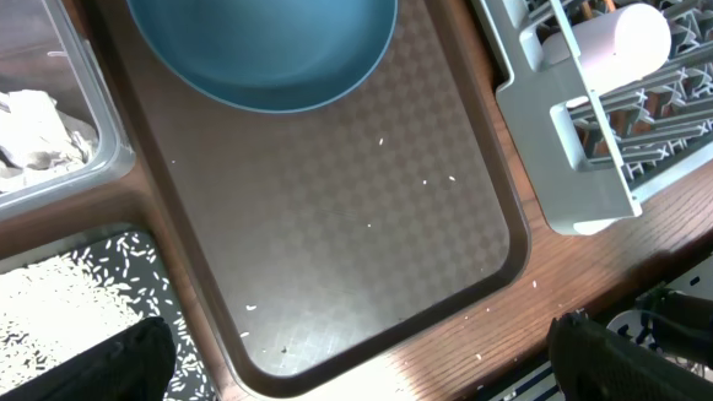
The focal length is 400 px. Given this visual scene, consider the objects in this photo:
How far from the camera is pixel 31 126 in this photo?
0.254 meters

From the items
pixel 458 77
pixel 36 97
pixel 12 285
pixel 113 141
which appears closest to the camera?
pixel 113 141

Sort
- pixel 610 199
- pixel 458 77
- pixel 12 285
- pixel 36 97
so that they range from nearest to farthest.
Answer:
pixel 36 97 → pixel 12 285 → pixel 610 199 → pixel 458 77

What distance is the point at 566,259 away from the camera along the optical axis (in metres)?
0.422

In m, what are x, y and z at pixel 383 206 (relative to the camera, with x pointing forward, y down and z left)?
(0.366, 0.006, -0.025)

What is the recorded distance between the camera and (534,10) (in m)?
0.331

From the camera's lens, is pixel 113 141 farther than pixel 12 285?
No

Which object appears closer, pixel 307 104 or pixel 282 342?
pixel 307 104

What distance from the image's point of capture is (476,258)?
389 millimetres

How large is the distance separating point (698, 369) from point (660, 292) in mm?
83

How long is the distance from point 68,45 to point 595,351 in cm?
27.6

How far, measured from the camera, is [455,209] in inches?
15.14

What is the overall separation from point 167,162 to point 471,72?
285 millimetres

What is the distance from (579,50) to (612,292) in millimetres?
267

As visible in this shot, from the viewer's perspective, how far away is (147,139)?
0.315 metres

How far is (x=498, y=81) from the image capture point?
1.322ft

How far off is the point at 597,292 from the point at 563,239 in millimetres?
73

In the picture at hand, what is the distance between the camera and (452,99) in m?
0.386

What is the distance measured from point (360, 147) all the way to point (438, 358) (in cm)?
21.4

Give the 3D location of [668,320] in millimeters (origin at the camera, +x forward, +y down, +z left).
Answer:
(394, 120, -312)

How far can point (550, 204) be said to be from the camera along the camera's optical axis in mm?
400

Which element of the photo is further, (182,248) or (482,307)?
(482,307)

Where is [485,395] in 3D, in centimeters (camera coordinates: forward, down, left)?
(38.2, 18.7, -12.4)
